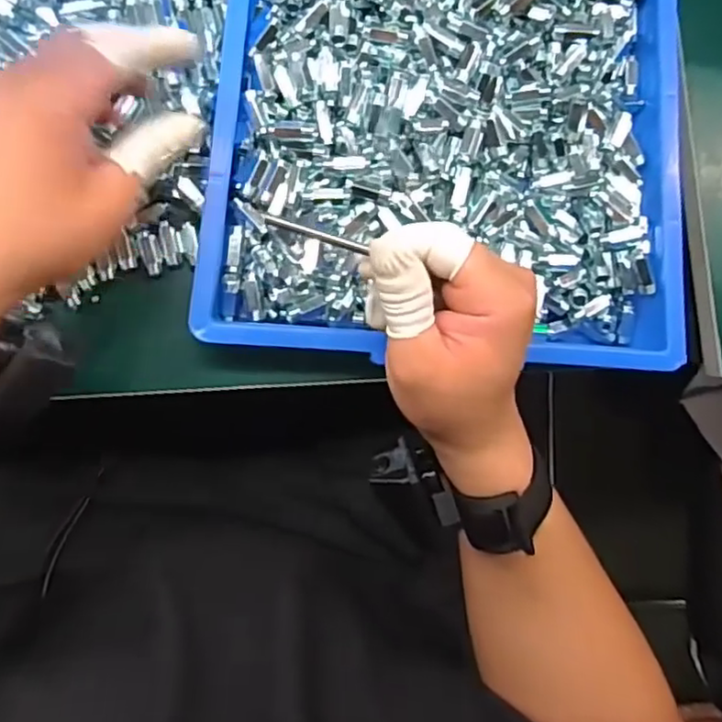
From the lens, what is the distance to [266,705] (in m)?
0.302

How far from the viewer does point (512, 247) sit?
38.4 cm

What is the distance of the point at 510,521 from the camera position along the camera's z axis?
13.52 inches

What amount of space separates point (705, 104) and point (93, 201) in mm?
424

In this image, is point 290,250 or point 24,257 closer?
point 24,257

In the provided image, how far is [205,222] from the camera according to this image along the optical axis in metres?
0.347

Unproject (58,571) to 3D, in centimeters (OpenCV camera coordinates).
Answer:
(-21.8, 14.0, 48.9)

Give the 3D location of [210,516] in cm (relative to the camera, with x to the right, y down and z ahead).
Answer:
(-11.6, 10.9, 51.7)

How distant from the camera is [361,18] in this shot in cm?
36.1

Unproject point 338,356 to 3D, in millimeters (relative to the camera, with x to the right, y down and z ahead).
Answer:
(-16, -10, 421)

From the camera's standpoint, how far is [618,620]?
39.9cm

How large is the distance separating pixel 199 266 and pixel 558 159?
0.782ft

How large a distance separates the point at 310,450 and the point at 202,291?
220 mm

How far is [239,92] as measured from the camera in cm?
34.7

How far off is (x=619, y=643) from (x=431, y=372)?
21.2cm

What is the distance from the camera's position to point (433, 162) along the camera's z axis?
366 millimetres

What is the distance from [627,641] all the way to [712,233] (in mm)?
268

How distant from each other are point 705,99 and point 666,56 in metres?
0.080

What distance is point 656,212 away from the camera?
397 millimetres
